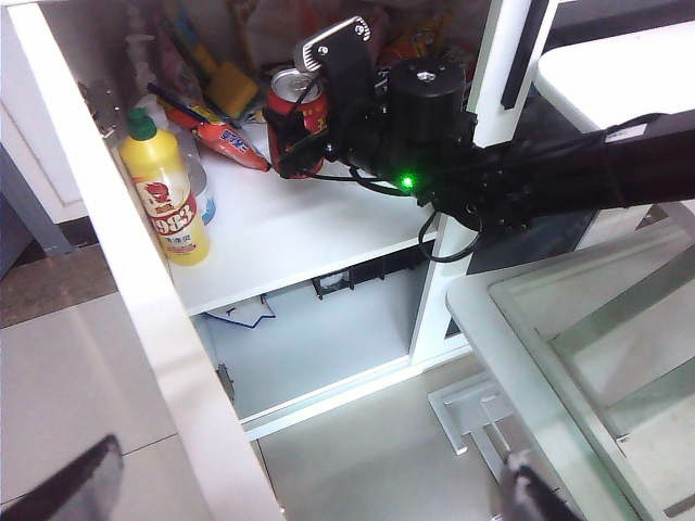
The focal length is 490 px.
Robot, how far are your fingertips from the small red beverage can near (295, 103)?
=> 44.0cm
